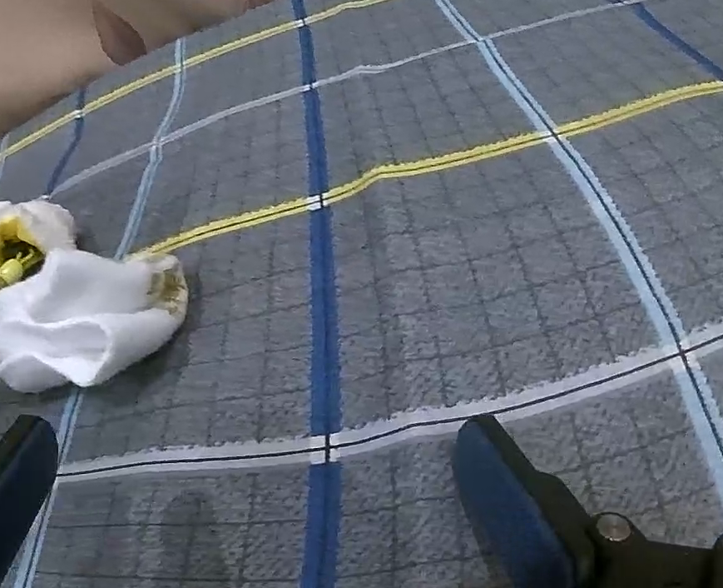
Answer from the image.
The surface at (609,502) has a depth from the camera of 10.2 cm.
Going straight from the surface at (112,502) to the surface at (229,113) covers 23.3 cm.
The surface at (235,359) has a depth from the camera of 16.4 cm.
